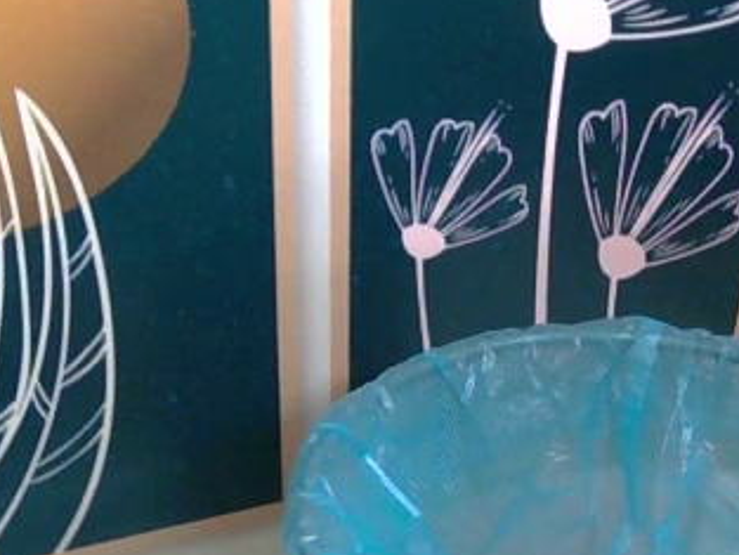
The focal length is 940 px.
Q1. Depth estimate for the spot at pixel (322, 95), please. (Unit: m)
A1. The depth is 0.500 meters.

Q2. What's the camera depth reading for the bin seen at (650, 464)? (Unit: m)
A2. That's 0.439 meters.

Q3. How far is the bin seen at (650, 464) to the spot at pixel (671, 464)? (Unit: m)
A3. I get 0.010 meters.

